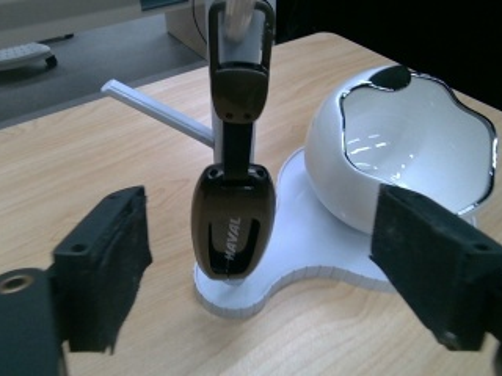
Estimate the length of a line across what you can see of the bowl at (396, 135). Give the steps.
Physical span ≈ 13.8 cm
Edge pixels: (304, 160), (495, 132)
Apparent span = √((495 − 304)² + (160 − 132)²) = 193 px
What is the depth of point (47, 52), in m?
1.645
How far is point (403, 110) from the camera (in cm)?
28.4
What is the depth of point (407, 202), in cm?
8.6
